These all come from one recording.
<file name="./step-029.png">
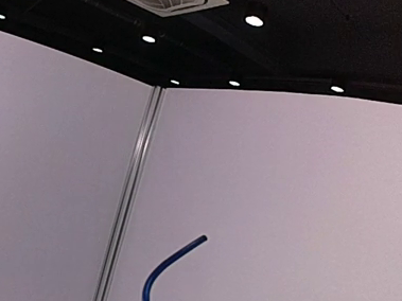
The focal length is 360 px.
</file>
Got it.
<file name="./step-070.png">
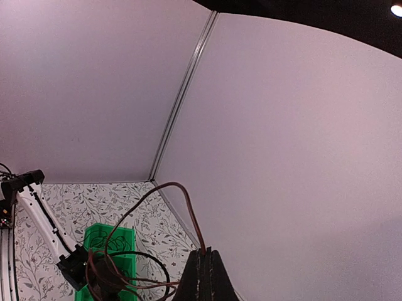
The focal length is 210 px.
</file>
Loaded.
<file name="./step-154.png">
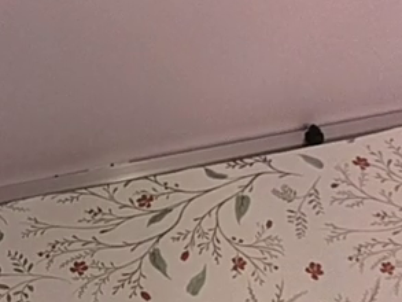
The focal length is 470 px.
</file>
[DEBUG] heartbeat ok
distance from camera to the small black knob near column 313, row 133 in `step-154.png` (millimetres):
526
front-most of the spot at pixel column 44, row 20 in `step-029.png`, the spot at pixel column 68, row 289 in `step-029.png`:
spot at pixel column 68, row 289 in `step-029.png`
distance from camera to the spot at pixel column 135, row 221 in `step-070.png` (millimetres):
847
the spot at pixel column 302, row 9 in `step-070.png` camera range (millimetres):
2249
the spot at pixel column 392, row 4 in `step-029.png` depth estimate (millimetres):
2927
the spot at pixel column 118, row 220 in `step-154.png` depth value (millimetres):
434
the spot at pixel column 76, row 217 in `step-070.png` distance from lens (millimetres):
715
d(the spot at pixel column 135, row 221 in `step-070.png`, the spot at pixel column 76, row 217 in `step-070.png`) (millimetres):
255
